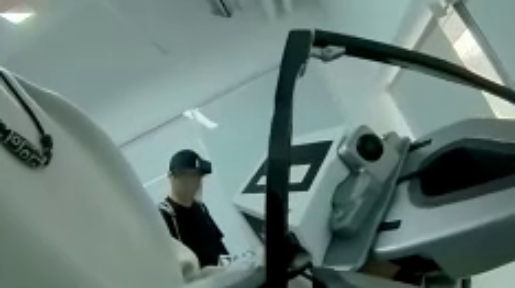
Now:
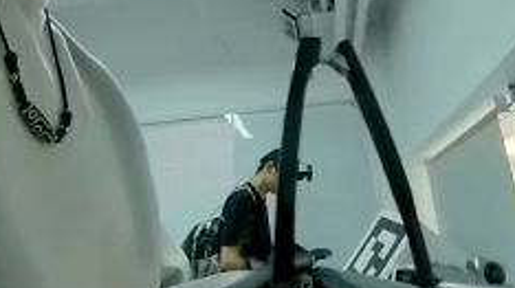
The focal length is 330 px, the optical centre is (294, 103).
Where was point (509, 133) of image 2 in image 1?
[454, 35]
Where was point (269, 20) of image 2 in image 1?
[194, 6]
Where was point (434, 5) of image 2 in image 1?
out of view
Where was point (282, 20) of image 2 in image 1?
[206, 2]
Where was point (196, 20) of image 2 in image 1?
[123, 31]
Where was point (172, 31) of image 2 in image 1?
[104, 51]
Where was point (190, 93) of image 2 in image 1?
[143, 103]
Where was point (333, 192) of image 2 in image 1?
hidden
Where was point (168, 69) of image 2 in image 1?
[113, 88]
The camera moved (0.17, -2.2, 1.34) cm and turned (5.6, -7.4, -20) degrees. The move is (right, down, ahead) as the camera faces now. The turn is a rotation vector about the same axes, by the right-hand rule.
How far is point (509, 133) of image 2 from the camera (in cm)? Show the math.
Same point in image 1: (454, 35)
Lens distortion: too large to triangulate
Estimated depth ≈ 133.5 cm
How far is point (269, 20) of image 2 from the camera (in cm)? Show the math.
Same point in image 1: (194, 6)
Lens distortion: small
Without the rotation = (194, 6) rotated by (-5.6, 7.4, 20) degrees = (272, 22)
Parallax in x = 272 − 269 = 3 px, too small to triangulate
Estimated depth ≈ 305.5 cm
